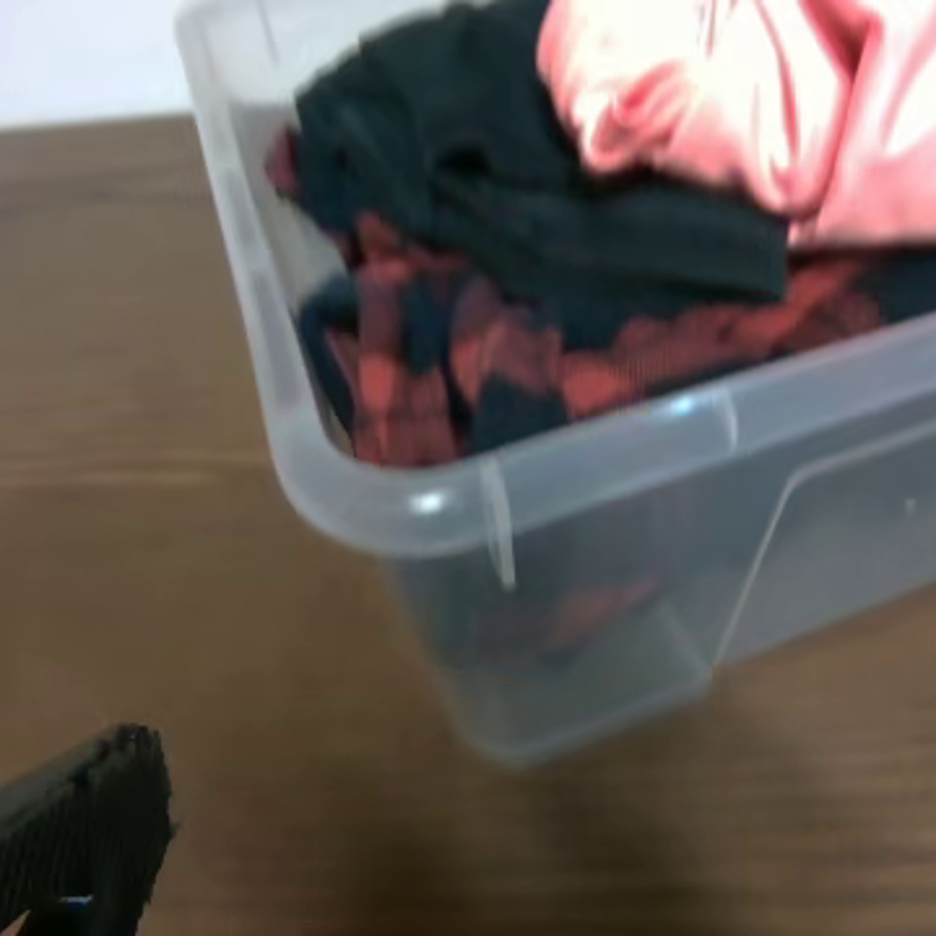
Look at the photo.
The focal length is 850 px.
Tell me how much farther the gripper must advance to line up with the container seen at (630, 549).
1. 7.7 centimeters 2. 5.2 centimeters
1.
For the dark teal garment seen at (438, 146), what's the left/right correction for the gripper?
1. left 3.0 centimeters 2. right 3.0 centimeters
1.
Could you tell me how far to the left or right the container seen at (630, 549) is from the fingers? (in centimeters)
Right 1.7 centimeters
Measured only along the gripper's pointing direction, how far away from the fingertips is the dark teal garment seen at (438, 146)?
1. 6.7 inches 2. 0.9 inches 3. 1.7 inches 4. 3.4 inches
1.
